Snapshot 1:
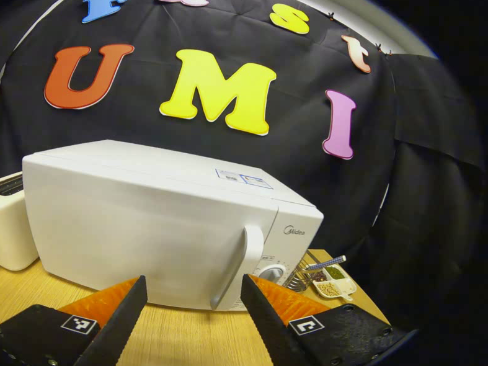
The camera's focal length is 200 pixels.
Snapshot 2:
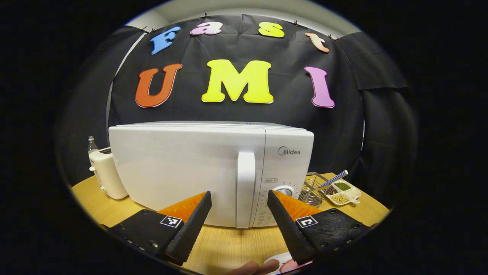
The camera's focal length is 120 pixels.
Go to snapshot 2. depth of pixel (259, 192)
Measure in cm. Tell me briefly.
Measured from the camera, pixel (259, 192) is 15.8 cm away.
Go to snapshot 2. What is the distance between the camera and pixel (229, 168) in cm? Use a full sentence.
Relative to the camera, pixel (229, 168) sits at a depth of 15.0 cm.
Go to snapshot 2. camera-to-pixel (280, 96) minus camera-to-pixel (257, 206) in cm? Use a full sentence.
The depth gap between pixel (257, 206) and the farther pixel (280, 96) is 35.8 cm.
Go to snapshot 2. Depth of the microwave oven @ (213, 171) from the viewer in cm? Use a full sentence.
The distance between the lens and the microwave oven @ (213, 171) is 15.2 cm.
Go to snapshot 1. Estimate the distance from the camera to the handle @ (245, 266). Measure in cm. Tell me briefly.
The depth of the handle @ (245, 266) is 20.4 cm.
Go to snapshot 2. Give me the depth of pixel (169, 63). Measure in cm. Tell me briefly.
Pixel (169, 63) has a depth from the camera of 47.1 cm.
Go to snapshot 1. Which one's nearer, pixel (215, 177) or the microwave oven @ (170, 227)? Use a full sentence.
Of pixel (215, 177) and the microwave oven @ (170, 227), nearest the camera position is the microwave oven @ (170, 227).
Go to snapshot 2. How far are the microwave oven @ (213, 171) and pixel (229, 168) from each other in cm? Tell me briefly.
From the microwave oven @ (213, 171) to pixel (229, 168) it is 2.2 cm.
